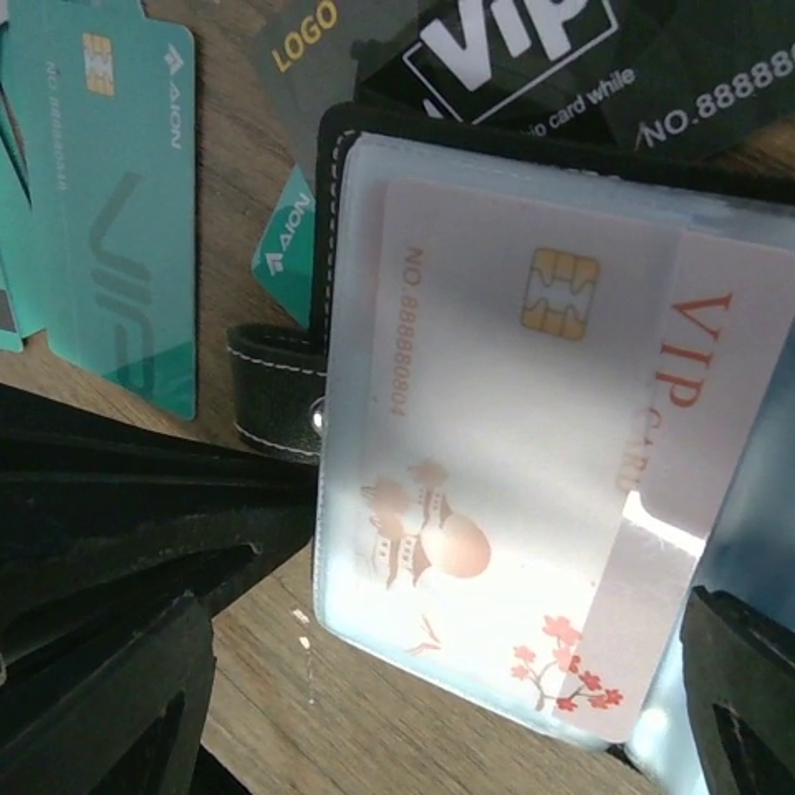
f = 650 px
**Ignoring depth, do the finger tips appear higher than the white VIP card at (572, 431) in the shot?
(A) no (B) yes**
(A)

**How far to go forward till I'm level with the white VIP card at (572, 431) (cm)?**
0.9 centimeters

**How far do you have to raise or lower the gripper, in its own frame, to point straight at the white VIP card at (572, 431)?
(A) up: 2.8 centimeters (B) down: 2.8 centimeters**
(A)

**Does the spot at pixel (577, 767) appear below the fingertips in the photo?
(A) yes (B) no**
(A)

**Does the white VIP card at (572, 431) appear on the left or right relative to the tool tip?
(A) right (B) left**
(A)

